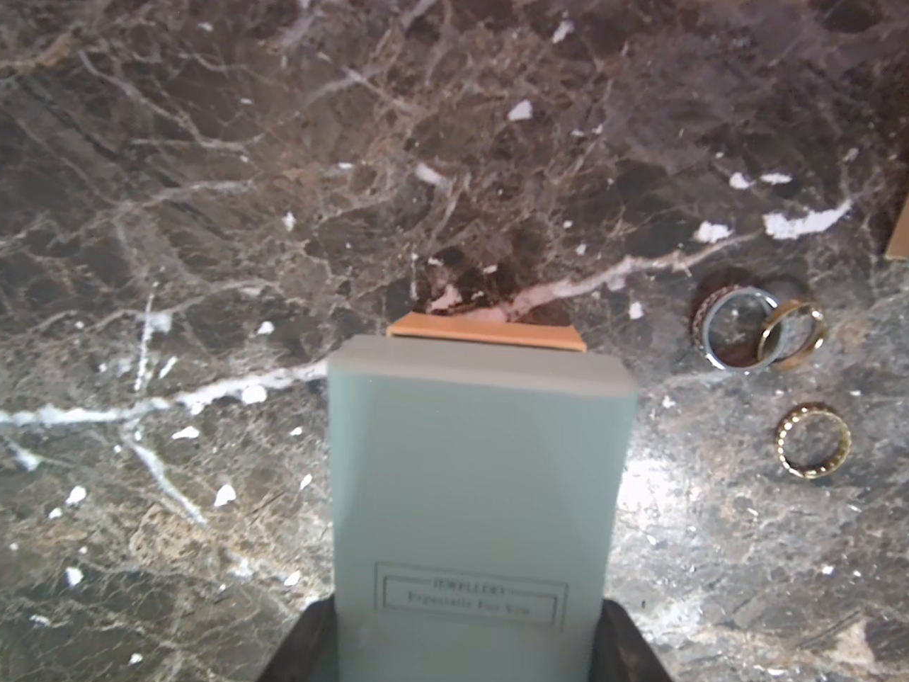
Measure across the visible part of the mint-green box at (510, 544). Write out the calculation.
Real size: about 4.9 cm
Opposite edges: (334, 544), (609, 544)
Size in pixels = 609 - 334 = 275 px
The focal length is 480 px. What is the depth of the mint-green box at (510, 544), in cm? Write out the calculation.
Depth = focal length * real size / size in pixels = 480 * 4.9 / 275 = 8.6 cm
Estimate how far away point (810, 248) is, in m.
0.128
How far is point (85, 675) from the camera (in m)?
0.182
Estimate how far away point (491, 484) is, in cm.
8.1
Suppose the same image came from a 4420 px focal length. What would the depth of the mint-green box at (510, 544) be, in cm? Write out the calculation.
Depth = focal length * real size / size in pixels = 4420 * 4.9 / 275 = 78.8 cm
